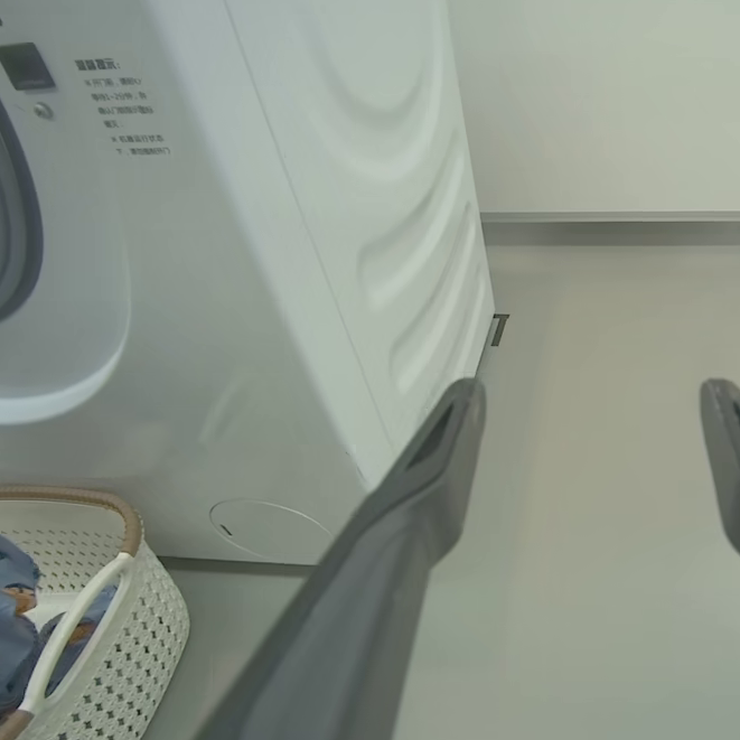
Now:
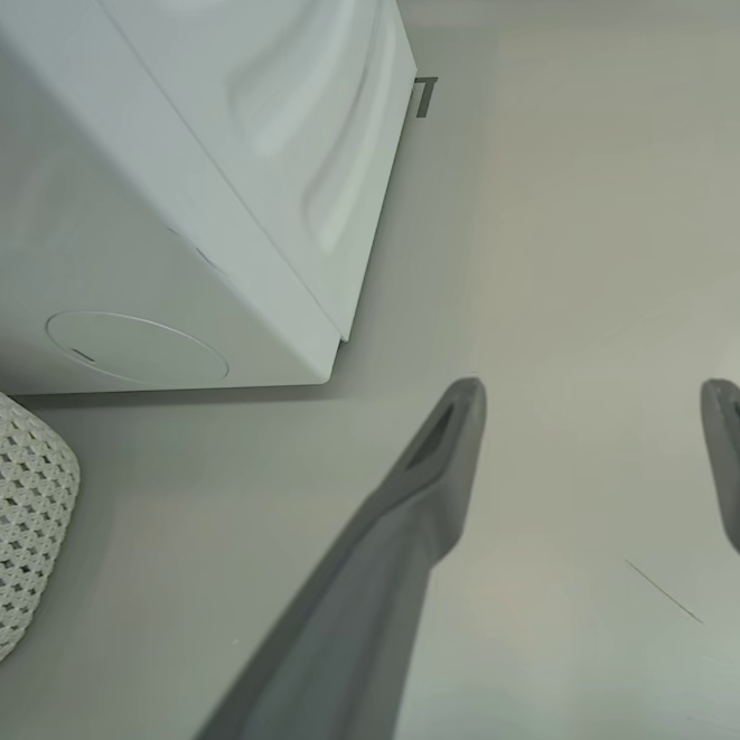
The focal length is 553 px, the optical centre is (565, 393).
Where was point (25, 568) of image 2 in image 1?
[139, 710]
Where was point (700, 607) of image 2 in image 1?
out of view
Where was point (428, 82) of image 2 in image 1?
[502, 318]
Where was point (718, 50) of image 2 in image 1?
[731, 307]
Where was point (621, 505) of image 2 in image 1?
[650, 695]
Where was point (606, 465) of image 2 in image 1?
[637, 657]
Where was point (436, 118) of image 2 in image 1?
[507, 348]
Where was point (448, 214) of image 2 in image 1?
[512, 426]
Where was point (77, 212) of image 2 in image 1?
[286, 439]
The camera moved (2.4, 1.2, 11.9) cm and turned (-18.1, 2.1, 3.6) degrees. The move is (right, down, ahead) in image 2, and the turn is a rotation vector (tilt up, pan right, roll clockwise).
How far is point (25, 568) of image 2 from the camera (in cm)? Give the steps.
Match in image 1: (139, 710)
Lens distortion: too large to triangulate
Depth by eye ~ 37.6 cm
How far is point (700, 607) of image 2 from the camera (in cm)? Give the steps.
Match in image 1: out of view, so can't triangulate
Depth by eye ~ 37.7 cm
